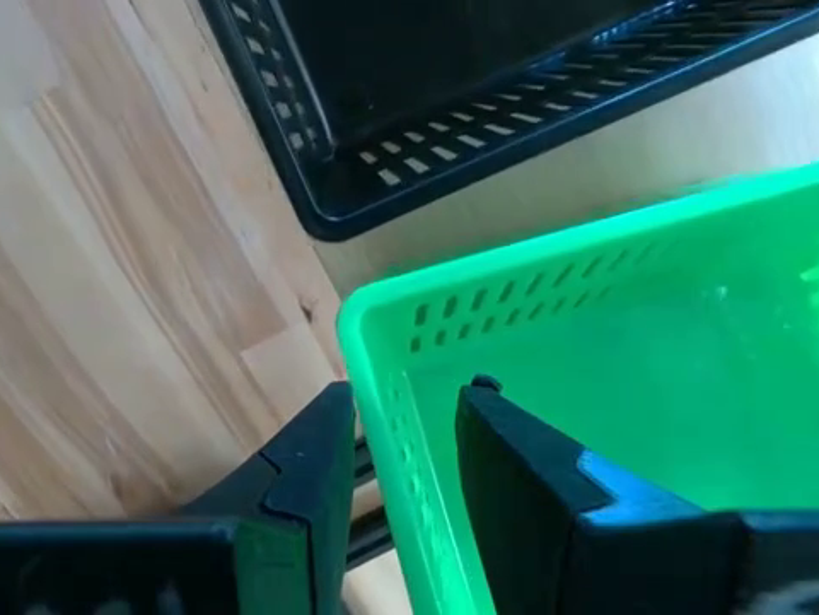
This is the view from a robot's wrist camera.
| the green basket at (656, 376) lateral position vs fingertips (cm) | right: 7.9 |
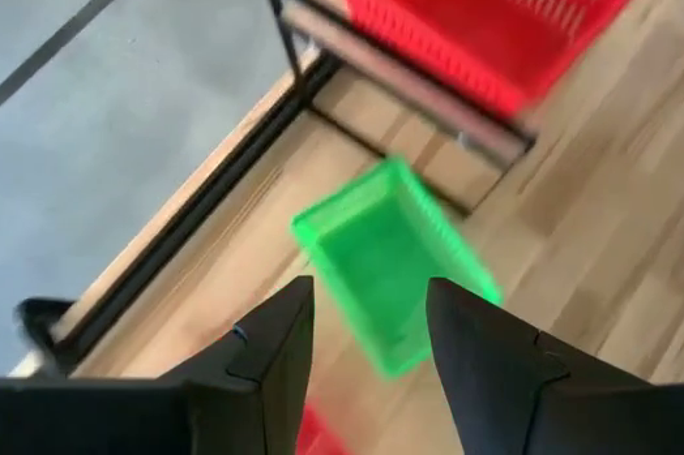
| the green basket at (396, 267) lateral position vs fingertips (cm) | right: 4.2 |
